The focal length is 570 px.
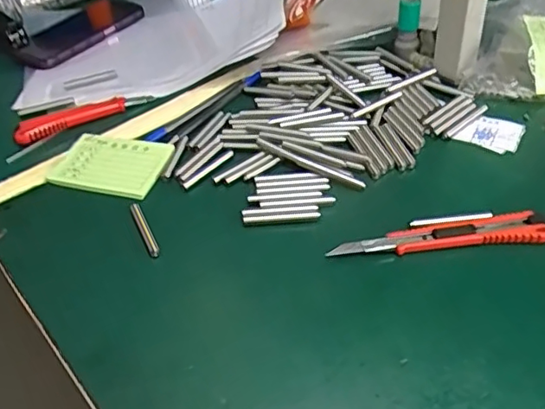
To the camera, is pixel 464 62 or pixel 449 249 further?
pixel 464 62

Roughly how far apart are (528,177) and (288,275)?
213 millimetres

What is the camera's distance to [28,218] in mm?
473

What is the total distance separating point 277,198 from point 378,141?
113 mm

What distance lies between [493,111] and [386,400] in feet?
1.042

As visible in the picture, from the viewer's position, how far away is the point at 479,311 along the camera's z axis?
0.361 meters

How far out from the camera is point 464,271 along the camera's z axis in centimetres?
38.8

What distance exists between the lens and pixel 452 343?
13.61 inches

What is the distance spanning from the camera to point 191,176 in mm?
490

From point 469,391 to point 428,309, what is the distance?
6.0 centimetres

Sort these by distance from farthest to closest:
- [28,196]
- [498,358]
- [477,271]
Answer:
[28,196]
[477,271]
[498,358]

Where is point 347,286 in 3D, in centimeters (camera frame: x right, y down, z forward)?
(5.1, 5.6, 38.9)

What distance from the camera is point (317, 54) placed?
24.32 inches

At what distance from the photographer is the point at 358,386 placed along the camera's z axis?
33.0cm

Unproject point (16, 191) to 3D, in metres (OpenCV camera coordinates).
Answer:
(-0.225, -0.011, 0.495)

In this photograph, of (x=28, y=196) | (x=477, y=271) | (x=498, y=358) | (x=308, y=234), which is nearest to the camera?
(x=498, y=358)

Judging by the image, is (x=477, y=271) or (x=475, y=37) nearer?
(x=477, y=271)

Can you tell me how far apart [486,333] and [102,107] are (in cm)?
42.3

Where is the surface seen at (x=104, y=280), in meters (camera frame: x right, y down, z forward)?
(-0.122, 0.055, 0.405)

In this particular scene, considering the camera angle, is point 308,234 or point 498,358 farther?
point 308,234

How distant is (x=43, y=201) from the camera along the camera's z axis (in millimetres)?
487

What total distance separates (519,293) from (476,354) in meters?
0.059

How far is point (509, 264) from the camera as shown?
0.390m
